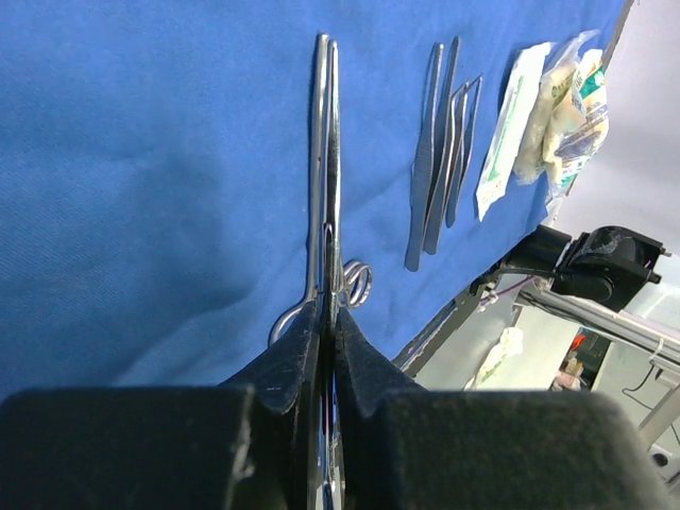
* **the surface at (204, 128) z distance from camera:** 0.118m
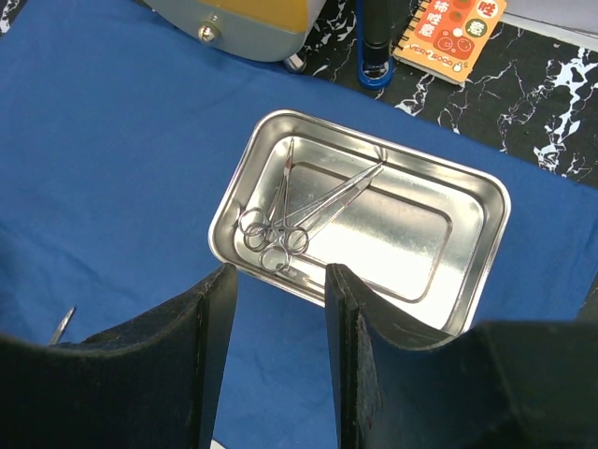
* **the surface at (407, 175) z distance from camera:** 0.363m
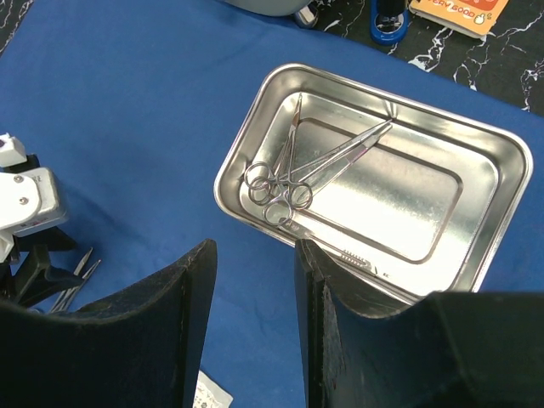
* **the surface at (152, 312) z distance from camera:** 0.069m
